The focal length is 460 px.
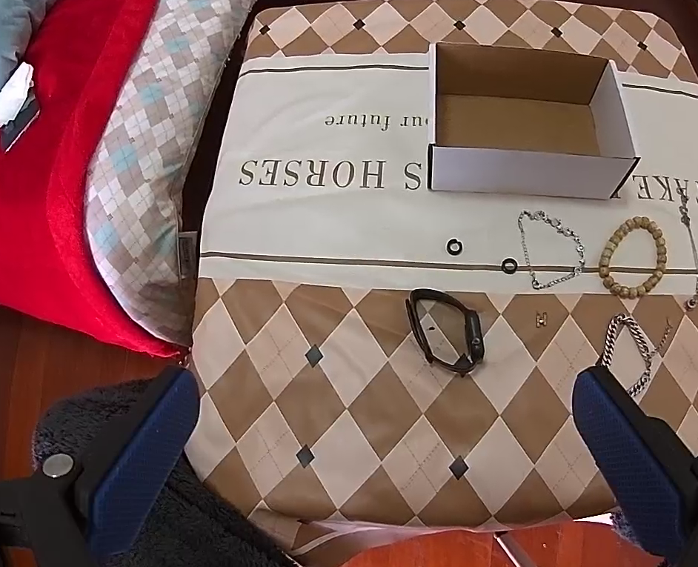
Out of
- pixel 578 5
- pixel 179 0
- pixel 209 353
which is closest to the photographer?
pixel 209 353

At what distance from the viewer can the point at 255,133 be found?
0.45 meters

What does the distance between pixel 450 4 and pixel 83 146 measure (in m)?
0.46

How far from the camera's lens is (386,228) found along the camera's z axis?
0.39 metres

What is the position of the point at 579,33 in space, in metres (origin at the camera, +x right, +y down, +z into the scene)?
(0.276, -0.297, 0.437)

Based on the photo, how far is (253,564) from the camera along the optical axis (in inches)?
11.63

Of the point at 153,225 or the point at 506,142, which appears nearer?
the point at 506,142

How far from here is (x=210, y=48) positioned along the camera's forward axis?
0.52m

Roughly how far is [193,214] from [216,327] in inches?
7.69

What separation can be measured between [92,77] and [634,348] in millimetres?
644

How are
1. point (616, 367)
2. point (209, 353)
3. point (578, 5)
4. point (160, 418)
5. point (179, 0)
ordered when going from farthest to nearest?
point (179, 0), point (578, 5), point (209, 353), point (616, 367), point (160, 418)

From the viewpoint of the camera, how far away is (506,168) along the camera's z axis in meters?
0.35

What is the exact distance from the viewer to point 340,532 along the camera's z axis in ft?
1.18

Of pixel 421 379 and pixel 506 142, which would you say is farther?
pixel 506 142

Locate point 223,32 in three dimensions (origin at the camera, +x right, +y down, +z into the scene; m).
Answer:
(-0.179, -0.336, 0.538)

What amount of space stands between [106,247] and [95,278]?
0.04 meters

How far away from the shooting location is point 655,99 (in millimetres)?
398

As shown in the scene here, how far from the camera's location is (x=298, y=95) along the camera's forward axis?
456 millimetres

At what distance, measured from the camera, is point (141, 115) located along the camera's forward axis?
45.8 cm

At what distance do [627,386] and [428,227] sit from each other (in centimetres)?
22.4

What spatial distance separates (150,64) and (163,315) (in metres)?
0.31

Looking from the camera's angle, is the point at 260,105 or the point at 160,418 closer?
the point at 160,418

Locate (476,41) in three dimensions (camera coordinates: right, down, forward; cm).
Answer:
(14.2, -27.4, 45.0)
